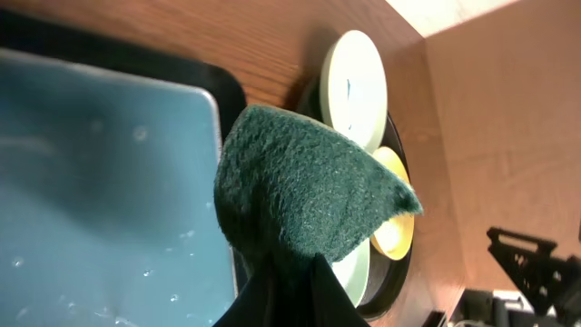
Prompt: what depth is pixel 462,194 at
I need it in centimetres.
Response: ~90.5 cm

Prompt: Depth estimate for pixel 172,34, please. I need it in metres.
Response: ~0.253 m

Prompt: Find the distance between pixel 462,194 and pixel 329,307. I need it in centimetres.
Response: ~99.2 cm

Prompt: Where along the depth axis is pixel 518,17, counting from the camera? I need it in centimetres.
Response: ~80.1 cm

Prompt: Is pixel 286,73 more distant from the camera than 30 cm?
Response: Yes

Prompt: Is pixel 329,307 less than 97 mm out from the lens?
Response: Yes

